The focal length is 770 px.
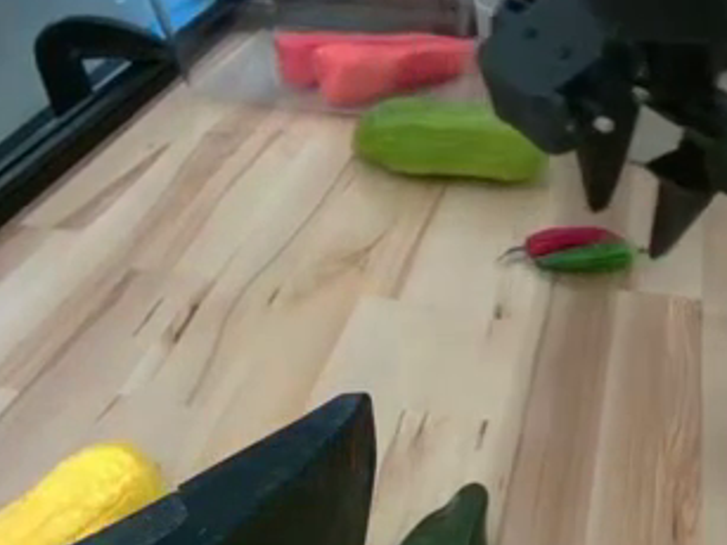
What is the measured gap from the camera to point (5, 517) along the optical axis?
0.29 meters

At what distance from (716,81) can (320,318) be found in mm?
219

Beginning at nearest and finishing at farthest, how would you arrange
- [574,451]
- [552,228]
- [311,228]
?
[574,451] → [552,228] → [311,228]

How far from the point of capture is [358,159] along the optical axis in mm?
515

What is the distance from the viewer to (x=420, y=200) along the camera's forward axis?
0.47m

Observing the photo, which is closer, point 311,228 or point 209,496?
point 209,496

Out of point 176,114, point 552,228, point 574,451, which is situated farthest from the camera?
point 176,114

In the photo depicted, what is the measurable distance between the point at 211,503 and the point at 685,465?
0.886ft

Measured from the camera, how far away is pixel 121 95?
1.950 feet

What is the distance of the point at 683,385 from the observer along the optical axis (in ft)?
1.08

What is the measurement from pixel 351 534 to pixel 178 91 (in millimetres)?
568

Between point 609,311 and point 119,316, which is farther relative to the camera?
point 119,316

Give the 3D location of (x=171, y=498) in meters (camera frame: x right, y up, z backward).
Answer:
(-0.018, -0.022, -0.079)

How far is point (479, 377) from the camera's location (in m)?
0.35

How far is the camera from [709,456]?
11.73 inches

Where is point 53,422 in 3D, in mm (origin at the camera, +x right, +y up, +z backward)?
(-133, -66, -366)

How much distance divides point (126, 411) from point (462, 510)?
17.0cm

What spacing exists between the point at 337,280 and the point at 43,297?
5.97 inches

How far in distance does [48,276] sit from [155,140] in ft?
0.47

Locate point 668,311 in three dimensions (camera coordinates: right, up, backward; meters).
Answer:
(0.154, -0.020, -0.368)

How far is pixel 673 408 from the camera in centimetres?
32.0

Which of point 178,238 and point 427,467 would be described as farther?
point 178,238

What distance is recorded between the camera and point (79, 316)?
422 millimetres
